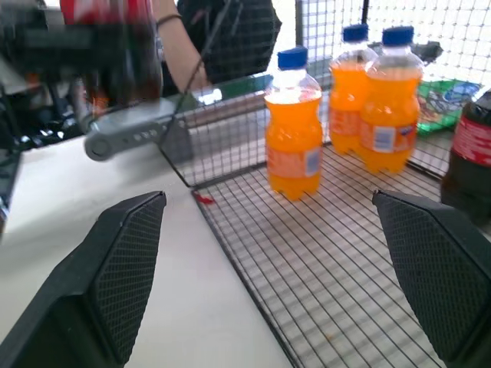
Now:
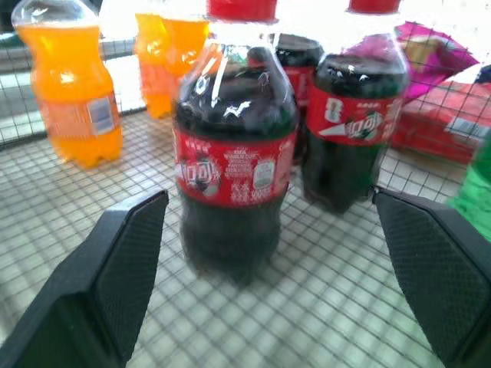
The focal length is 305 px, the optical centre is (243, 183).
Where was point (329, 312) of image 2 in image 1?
out of view
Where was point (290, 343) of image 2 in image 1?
out of view
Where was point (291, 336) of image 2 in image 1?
out of view
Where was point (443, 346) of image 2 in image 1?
on the gripper
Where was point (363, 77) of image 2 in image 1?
out of view
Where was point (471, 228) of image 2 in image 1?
on the gripper
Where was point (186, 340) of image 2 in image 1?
out of view
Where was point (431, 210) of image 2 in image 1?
on the gripper
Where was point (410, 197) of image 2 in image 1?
on the gripper
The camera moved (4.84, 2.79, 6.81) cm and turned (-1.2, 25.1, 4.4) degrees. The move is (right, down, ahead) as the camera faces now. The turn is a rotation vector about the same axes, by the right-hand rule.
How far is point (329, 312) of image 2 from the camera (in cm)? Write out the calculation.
In image 1: out of view, so can't triangulate
Estimated depth ≈ 17.5 cm
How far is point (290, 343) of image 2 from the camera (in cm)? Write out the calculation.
In image 1: out of view, so can't triangulate
Estimated depth ≈ 16.0 cm
